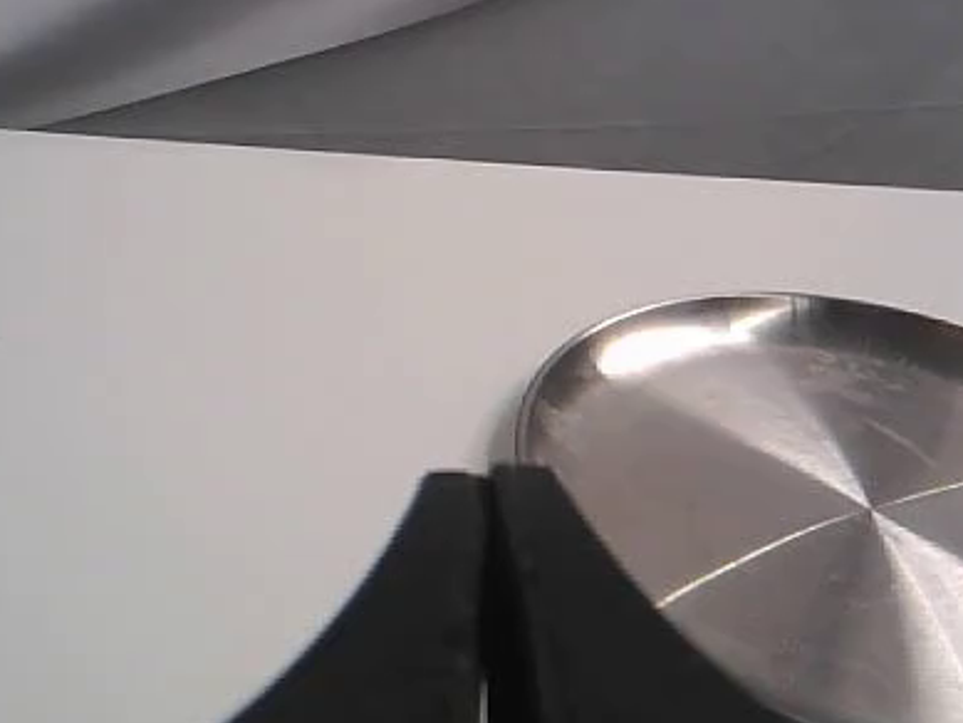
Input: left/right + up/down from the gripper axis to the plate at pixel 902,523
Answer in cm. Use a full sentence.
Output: The in-plane displacement from the gripper axis to the plate at pixel 902,523 amounts to 14.9cm right and 16.1cm down.
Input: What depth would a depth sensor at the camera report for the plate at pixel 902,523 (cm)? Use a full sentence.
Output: The distance from the camera to the plate at pixel 902,523 is 43.5cm.
